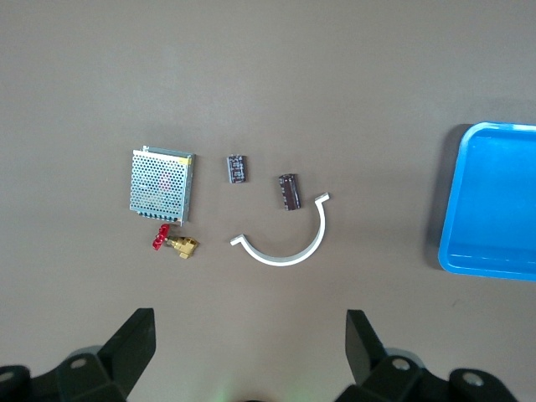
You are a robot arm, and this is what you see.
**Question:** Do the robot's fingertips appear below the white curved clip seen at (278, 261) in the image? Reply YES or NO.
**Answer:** YES

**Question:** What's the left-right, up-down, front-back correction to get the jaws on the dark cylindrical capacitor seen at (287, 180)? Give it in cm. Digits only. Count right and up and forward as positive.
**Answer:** +3.9, +6.9, +41.3

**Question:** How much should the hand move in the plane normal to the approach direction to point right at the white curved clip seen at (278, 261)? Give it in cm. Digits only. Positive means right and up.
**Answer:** +2.4, -8.3

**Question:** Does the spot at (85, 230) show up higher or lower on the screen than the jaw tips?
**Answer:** higher

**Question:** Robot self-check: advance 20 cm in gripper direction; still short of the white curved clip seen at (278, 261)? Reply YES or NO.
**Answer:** YES

